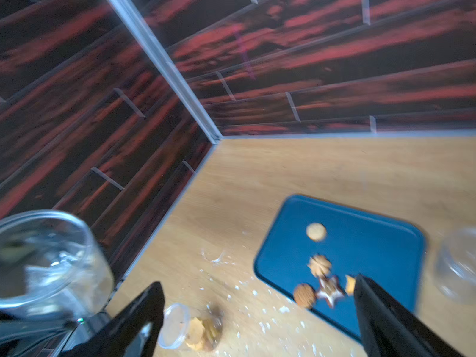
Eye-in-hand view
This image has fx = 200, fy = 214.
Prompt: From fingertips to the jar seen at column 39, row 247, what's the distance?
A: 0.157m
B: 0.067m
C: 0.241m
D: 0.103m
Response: C

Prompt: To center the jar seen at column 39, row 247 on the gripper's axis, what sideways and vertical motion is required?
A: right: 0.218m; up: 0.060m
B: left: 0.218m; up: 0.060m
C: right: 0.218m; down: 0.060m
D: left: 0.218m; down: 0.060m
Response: D

